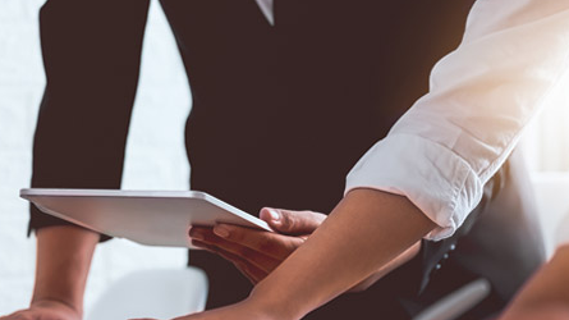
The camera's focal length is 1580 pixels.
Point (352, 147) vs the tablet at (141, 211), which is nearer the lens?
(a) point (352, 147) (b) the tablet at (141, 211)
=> b
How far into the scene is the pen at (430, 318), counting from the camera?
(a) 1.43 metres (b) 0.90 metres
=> b
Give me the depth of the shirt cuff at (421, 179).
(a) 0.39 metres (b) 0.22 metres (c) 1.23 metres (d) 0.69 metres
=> c
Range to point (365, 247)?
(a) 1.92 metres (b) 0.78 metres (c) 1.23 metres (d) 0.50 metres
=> c
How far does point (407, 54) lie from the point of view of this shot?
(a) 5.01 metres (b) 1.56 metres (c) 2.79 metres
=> b
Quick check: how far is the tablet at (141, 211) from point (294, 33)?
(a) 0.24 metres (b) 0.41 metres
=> b
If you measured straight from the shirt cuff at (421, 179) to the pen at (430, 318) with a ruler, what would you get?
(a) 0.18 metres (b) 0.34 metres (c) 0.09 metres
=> b
